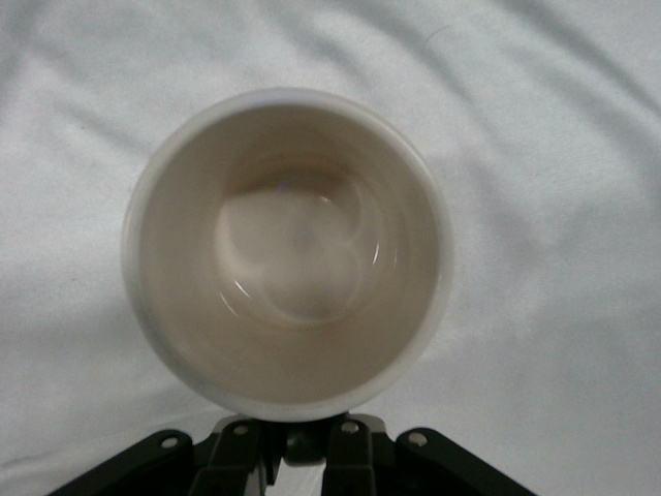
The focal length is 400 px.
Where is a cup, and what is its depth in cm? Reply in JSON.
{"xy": [287, 242], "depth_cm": 19.0}
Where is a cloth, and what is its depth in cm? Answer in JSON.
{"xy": [527, 100], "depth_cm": 21.8}
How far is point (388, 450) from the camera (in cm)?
11.4
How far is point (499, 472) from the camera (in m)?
0.10
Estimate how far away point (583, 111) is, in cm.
21.7
